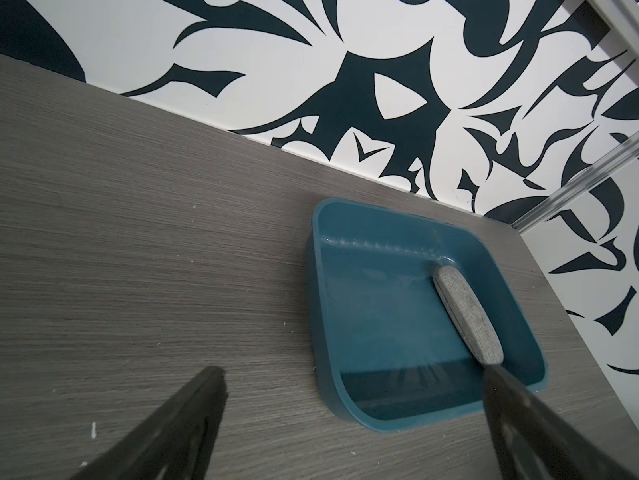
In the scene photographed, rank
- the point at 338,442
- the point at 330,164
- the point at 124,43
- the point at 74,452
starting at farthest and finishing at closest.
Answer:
the point at 330,164 > the point at 124,43 > the point at 338,442 > the point at 74,452

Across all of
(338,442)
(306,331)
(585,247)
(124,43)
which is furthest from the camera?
(585,247)

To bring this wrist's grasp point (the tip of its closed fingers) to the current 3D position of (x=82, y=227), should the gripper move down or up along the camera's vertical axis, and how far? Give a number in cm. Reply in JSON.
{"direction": "up", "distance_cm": 6.0}

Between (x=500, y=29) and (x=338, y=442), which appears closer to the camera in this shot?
(x=338, y=442)

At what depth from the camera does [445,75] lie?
1.474 ft

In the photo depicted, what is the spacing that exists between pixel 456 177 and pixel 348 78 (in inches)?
14.31

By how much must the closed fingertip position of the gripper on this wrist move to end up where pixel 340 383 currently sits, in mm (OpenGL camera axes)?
(9, -66, -133)

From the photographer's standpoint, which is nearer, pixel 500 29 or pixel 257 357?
pixel 257 357

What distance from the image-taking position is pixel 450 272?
1.393 feet

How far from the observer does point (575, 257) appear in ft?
2.162

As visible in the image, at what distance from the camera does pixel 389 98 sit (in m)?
0.472

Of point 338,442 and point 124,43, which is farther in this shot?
point 124,43

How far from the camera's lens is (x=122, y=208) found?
12.54 inches

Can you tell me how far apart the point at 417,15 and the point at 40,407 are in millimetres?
573

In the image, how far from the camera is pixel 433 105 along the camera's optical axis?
0.488 metres

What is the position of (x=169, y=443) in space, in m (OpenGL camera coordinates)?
(-0.039, -0.051, -0.077)

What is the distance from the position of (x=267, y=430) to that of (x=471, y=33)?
22.67 inches

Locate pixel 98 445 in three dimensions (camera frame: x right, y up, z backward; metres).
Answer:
(-0.157, -0.138, -0.213)

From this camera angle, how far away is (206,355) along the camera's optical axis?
27.0 cm

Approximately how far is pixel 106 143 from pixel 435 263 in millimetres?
518

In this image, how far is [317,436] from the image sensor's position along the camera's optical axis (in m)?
0.268

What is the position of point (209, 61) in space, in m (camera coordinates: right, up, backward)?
(-0.160, 0.248, -0.409)

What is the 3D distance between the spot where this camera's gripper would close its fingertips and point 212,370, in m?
0.047

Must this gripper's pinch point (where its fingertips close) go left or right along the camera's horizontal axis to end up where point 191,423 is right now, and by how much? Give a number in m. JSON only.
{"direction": "left", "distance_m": 0.048}

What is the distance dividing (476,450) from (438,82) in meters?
0.530

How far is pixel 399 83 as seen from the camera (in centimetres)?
45.3

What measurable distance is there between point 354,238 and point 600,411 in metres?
0.581
